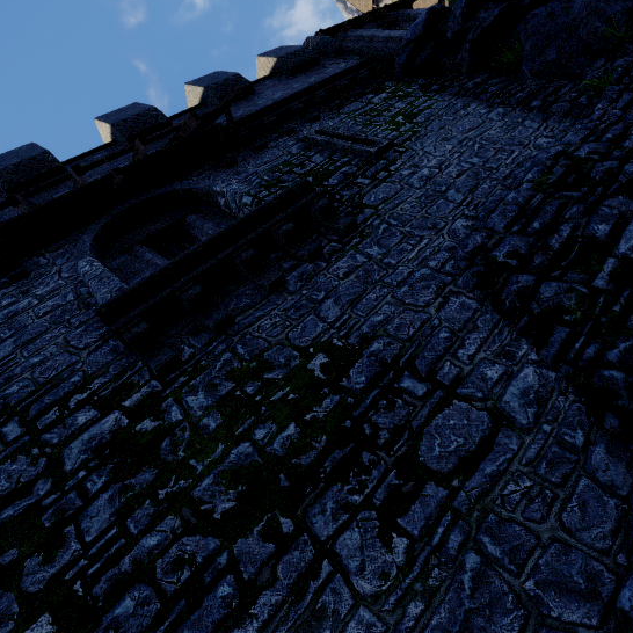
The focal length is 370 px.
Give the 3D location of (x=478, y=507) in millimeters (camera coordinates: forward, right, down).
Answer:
(3272, 1460, 1714)

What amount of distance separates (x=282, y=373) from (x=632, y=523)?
3.61 m

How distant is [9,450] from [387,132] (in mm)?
9409

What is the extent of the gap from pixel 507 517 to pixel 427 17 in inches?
548

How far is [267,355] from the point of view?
4905mm

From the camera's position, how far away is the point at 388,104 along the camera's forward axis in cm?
1045

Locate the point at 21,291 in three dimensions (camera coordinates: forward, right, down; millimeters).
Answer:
(6897, -5281, -449)

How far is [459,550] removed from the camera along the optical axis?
3.08 metres

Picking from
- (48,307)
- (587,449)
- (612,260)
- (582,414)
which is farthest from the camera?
(48,307)

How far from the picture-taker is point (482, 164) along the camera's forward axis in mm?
7387

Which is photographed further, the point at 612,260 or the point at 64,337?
the point at 64,337

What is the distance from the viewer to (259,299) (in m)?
5.68

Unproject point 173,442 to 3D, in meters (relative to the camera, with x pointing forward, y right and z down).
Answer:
(4.26, -1.61, 1.42)

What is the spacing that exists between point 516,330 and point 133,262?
7.05 metres

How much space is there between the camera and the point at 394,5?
709 inches

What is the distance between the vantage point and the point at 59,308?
6.35 metres

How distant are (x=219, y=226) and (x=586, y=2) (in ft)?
36.2

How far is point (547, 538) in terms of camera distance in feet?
9.91

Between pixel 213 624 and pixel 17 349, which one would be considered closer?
pixel 213 624

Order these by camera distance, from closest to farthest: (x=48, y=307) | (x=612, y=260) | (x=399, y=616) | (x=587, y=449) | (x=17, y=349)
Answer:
(x=399, y=616)
(x=587, y=449)
(x=612, y=260)
(x=17, y=349)
(x=48, y=307)

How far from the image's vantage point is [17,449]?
15.0ft

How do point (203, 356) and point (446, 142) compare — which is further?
point (446, 142)

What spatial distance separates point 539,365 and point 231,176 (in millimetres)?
7578
